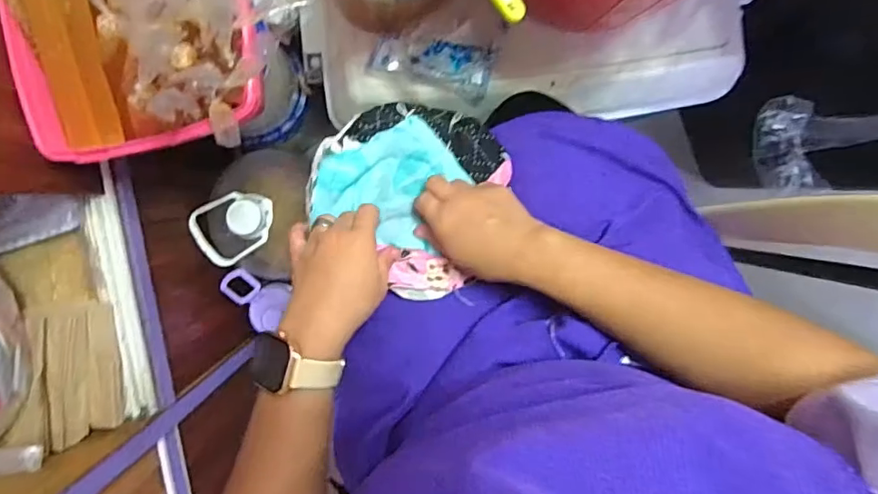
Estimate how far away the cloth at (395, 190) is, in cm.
48.5
